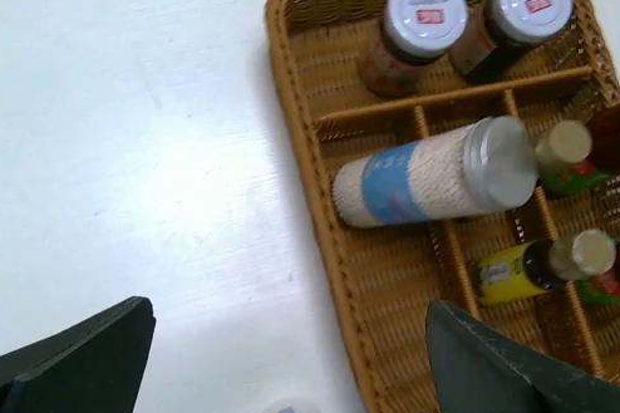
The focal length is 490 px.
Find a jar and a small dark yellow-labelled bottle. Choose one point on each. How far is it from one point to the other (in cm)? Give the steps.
Jar: at (423, 18), depth ≈ 36.6 cm
Small dark yellow-labelled bottle: at (530, 269), depth ≈ 34.0 cm
Difference in the image plane ≈ 19.9 cm
Depth difference = 36.6 − 34.0 = 2.6 cm
Total distance = √(difference in the image plane² + depth difference²) = √(19.9² + 2.6²) = 20.1 cm
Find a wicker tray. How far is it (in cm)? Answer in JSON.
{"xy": [387, 271], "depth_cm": 43.7}
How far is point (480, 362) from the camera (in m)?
0.102
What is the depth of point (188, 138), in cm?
43.3
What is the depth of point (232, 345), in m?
0.415
